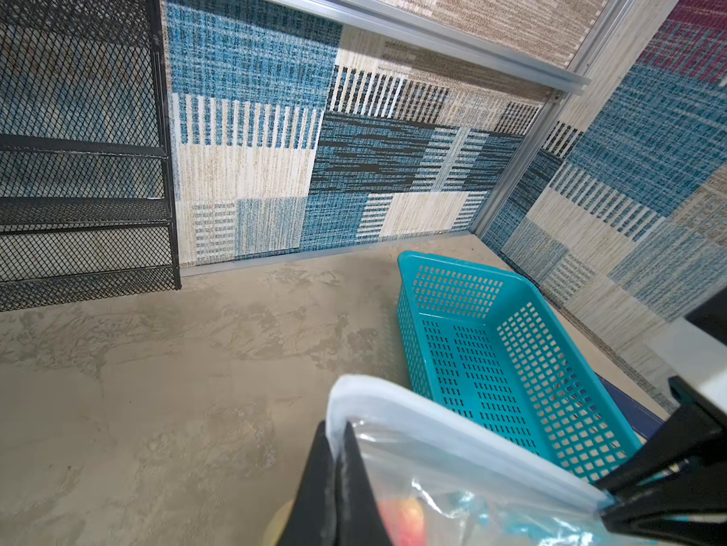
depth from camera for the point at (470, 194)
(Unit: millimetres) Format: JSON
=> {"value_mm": 825}
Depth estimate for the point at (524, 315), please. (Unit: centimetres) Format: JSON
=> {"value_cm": 56}
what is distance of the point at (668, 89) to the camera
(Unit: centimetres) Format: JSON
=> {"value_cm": 59}
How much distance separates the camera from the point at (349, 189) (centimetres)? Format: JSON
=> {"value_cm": 60}
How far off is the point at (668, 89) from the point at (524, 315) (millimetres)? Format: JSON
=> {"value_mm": 462}
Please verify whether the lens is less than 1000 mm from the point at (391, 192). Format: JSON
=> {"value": true}
